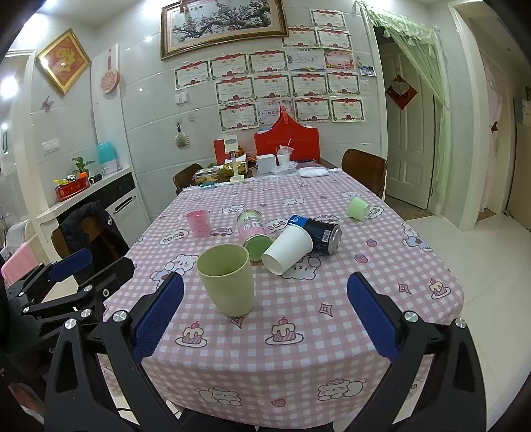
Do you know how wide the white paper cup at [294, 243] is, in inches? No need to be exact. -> 2 in
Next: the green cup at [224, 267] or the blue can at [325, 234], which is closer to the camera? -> the green cup
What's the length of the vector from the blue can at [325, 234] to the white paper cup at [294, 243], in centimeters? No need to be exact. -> 7 cm
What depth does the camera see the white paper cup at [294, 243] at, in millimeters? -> 388 mm
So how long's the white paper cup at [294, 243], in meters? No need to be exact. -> 0.11 m
